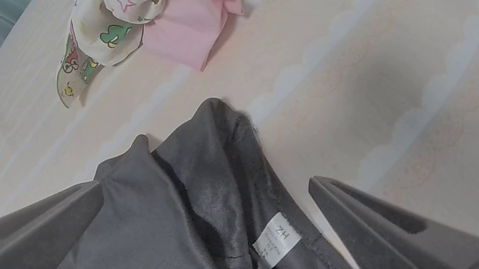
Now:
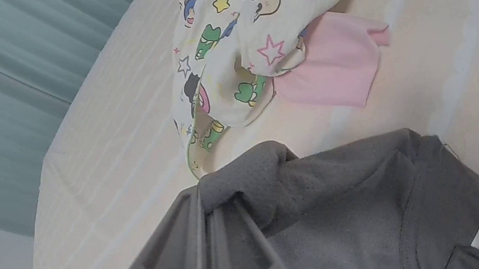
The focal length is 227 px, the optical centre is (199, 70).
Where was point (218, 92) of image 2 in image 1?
[80, 29]
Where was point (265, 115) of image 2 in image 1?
[131, 59]
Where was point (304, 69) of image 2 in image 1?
[163, 22]
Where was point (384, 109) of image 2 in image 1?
[217, 78]
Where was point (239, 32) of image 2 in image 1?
out of view
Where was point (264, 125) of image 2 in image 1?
[127, 68]
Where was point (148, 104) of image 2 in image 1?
[63, 33]
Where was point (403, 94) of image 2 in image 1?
[239, 69]
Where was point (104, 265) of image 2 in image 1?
[5, 177]
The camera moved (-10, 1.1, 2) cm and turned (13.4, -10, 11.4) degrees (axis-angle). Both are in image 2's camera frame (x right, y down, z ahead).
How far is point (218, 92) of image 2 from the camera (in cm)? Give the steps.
In image 1: (80, 29)
Lens distortion: too large to triangulate
Depth by eye ~ 21.2 cm
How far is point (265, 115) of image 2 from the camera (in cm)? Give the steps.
In image 1: (131, 59)
Lens distortion: small
Corrected for the turn = (131, 59) rotated by (-13.4, 10, -11.4) degrees = (176, 122)
Disparity in x = 176 - 265 = -89 px
Pixels from centre = 176 - 199 = -23 px
Depth = (focal length * move right - pixels from centre * move ahead) / disparity = (227 * (-10) - (-23) * 2) / (-89) = (-2270 - (-46)) / (-89) = -2224 / (-89) = 25.0 cm
